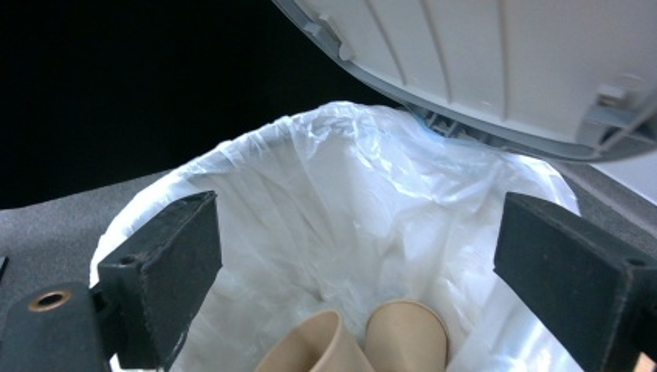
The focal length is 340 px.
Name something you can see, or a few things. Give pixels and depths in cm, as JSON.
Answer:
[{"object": "white bag", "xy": [341, 203], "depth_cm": 26.9}]

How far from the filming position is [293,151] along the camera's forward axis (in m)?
0.241

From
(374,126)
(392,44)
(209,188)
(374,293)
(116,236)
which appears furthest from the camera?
(374,293)

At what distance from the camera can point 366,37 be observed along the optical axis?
0.190 m

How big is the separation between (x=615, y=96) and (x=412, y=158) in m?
0.112

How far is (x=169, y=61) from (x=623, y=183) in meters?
1.642

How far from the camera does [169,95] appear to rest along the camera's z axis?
3.102 ft

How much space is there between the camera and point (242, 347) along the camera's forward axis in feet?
0.880

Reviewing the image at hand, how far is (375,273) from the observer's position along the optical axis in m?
0.291

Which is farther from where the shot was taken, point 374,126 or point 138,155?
point 138,155

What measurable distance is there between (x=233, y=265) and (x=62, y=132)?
3.232ft

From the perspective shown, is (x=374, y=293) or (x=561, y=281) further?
(x=374, y=293)

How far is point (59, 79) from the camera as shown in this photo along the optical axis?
2.777 ft

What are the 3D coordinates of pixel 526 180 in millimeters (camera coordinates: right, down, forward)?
(107, -3, 180)

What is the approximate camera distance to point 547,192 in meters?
0.173

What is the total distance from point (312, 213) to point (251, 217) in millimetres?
52

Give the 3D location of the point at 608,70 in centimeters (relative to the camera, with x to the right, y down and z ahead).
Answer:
(8.9, -3.7, 10.6)

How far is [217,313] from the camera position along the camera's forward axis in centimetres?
24.6
